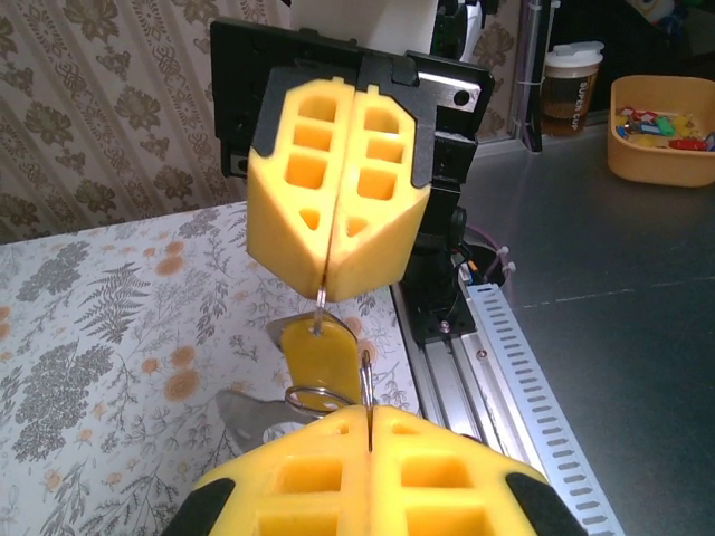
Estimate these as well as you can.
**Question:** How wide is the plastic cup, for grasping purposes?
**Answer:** Around 8.2 cm across.

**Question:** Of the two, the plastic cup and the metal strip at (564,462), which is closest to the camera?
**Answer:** The closer one is the metal strip.

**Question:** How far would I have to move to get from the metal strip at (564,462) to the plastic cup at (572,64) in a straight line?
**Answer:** It comes to 59.5 cm.

